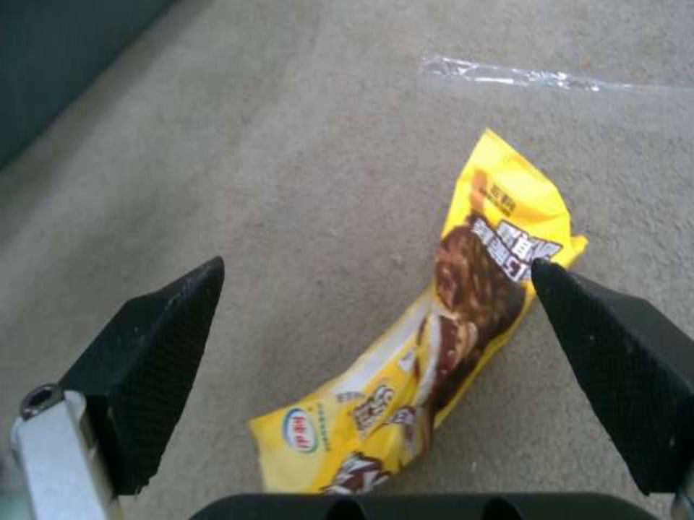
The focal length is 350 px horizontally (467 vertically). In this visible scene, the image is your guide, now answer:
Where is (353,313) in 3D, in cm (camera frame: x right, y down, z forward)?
(0.2, 2.4, 22.0)

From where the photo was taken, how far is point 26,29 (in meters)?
0.34

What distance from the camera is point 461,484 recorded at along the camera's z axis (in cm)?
17.5

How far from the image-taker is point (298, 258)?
0.24m

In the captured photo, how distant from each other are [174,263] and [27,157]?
0.23 metres

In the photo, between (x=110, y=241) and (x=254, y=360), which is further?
(x=110, y=241)

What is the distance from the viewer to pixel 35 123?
0.37m

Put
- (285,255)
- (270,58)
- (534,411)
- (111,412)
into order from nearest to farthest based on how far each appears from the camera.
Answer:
(111,412)
(534,411)
(285,255)
(270,58)

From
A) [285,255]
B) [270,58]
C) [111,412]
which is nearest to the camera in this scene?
[111,412]

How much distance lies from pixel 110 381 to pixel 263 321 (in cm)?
15.9

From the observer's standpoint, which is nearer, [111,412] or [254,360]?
[111,412]

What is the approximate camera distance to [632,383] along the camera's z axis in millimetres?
79

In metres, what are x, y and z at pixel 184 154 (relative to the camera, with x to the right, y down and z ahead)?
(-0.148, -0.072, 0.317)

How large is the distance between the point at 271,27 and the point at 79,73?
218mm

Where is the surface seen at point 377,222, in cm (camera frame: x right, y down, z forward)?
(2.0, -2.1, 24.6)

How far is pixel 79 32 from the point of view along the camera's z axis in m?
0.38

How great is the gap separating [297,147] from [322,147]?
2.1cm

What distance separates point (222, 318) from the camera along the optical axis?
237 millimetres

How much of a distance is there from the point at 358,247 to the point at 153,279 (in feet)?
0.52

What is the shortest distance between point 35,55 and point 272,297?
0.34 m

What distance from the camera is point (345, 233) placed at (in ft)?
0.81

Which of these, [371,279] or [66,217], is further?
[66,217]

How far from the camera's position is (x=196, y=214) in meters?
0.28
